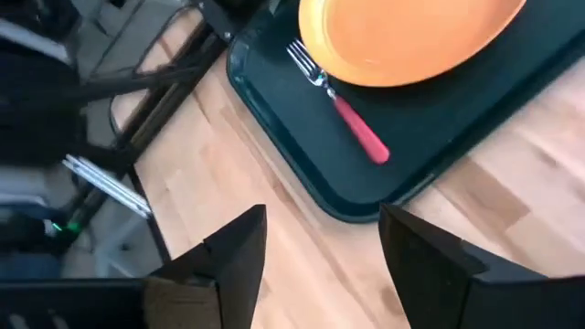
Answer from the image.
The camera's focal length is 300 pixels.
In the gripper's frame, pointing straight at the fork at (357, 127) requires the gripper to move down.
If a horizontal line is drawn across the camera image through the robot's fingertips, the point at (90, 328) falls below it.
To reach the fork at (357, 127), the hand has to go right.
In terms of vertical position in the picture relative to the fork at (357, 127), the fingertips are further down.
